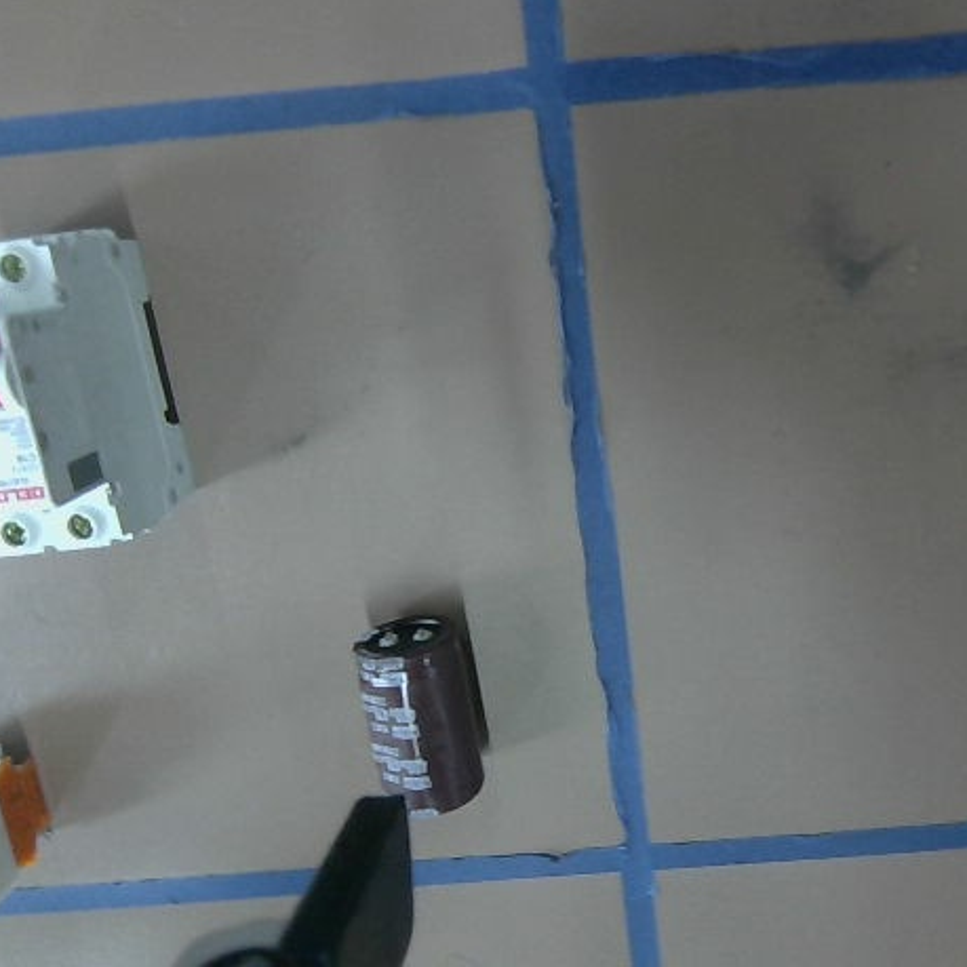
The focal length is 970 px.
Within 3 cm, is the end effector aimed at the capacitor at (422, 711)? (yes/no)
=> no
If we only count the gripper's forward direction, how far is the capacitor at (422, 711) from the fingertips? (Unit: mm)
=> 112 mm
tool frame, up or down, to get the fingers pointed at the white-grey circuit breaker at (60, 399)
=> up
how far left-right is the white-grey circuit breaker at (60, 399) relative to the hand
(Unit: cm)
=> left: 14.4 cm
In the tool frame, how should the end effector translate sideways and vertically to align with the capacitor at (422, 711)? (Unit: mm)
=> left: 69 mm, then down: 24 mm
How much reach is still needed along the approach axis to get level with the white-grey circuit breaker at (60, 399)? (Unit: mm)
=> 75 mm
